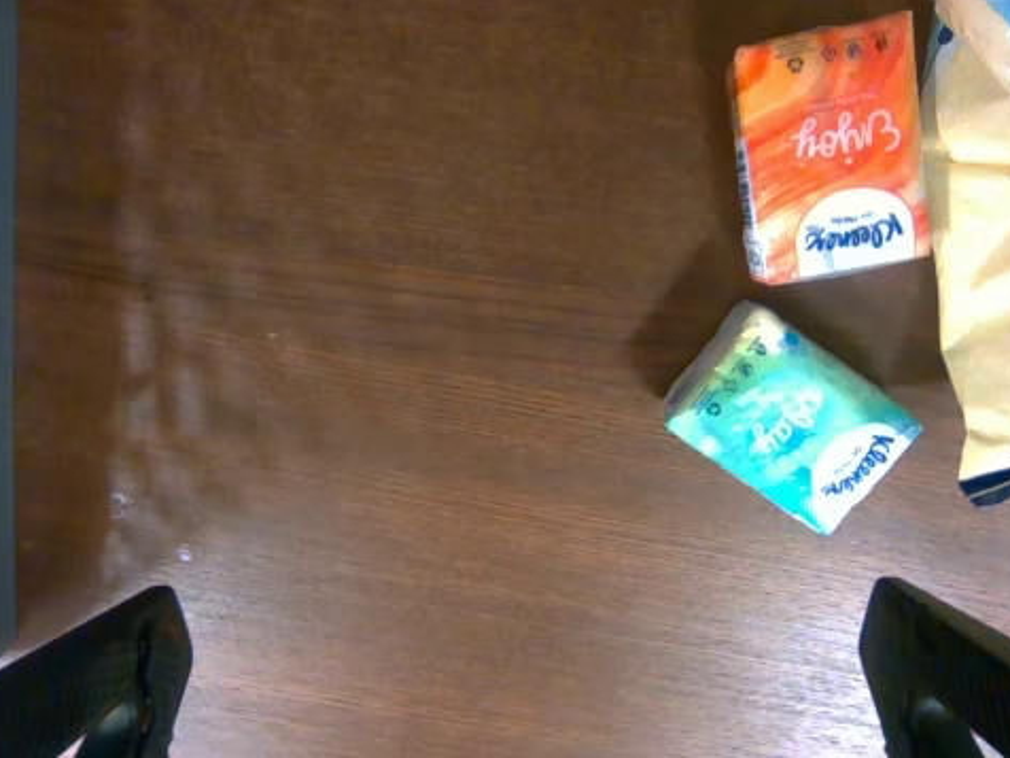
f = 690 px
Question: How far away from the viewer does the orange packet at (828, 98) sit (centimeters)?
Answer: 21.0 centimeters

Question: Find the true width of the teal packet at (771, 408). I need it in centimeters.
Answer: 5.2 centimeters

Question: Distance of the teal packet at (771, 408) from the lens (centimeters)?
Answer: 23.5 centimeters

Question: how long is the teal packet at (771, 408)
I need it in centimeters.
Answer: 7.5 centimeters

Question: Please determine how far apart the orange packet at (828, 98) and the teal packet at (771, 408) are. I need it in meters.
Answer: 0.100 meters

